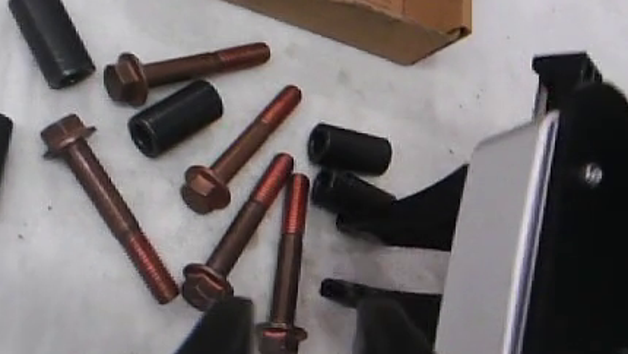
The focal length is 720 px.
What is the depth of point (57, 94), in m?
0.262
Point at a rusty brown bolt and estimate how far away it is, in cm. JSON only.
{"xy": [279, 337], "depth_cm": 26.2}
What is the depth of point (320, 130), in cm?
30.3
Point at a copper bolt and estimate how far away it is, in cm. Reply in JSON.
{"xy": [66, 136], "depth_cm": 24.3}
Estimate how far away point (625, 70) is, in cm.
44.4
